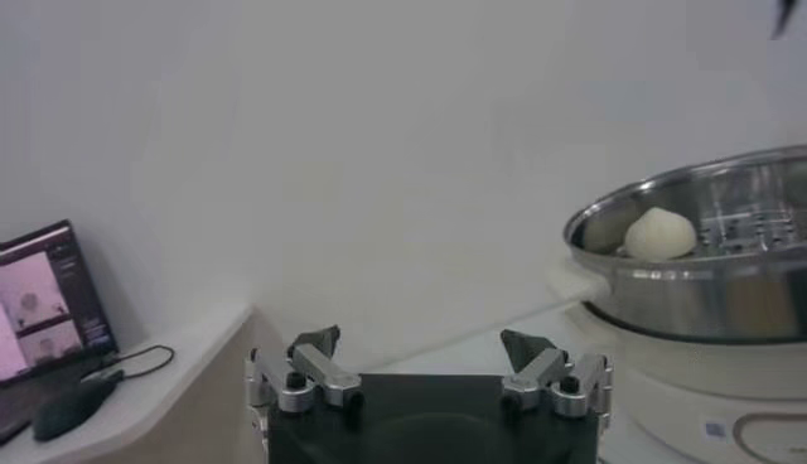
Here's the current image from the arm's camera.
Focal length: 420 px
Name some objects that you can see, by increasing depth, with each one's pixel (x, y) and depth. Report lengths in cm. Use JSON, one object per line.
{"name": "metal steamer pot", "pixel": [744, 283], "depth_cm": 30.1}
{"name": "white electric cooker", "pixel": [676, 402], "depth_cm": 38.4}
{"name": "white steamed bun", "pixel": [660, 233], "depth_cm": 47.5}
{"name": "black computer mouse", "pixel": [64, 412], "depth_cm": 49.0}
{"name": "laptop", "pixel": [56, 330], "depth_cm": 72.5}

